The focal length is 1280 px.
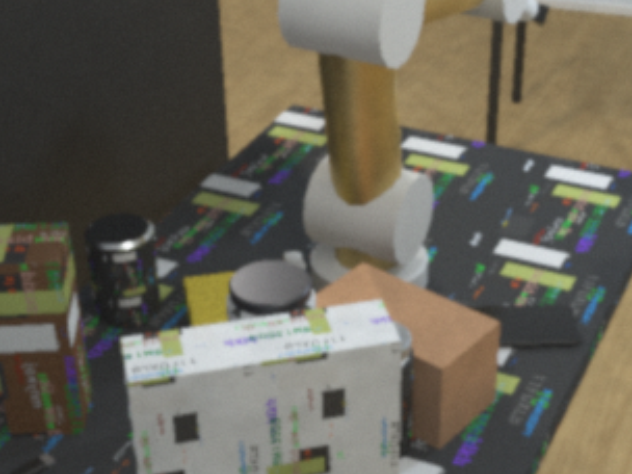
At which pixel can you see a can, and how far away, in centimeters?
[123,271], 138.6 centimeters

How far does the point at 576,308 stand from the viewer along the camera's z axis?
4.730ft

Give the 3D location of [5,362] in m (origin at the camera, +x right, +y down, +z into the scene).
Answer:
(-0.294, 0.119, 1.228)

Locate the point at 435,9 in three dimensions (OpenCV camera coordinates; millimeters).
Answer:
(129, -246, 1377)

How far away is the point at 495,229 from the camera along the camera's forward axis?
5.228 feet

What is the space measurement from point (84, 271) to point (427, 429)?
655 millimetres

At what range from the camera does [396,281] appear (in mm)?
1317

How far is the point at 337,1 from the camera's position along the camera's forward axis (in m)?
1.242

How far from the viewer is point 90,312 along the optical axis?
1.458 metres

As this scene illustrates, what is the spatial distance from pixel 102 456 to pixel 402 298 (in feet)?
1.091

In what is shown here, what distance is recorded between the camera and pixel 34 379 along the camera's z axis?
48.80 inches

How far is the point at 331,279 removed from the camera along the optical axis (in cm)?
144.4

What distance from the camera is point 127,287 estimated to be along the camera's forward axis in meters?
1.398

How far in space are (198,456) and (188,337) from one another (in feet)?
0.287

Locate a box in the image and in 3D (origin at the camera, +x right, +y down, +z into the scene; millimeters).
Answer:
(36, 329), at (-261, 87, 1210)
